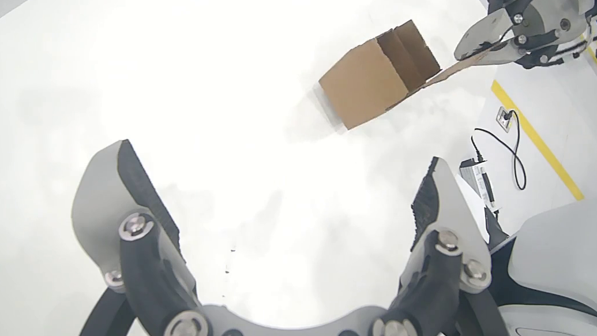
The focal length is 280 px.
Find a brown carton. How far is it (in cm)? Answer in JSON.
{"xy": [372, 86], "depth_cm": 33.0}
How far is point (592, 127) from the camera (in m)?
2.062
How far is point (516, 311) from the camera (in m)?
0.462
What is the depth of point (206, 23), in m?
0.345
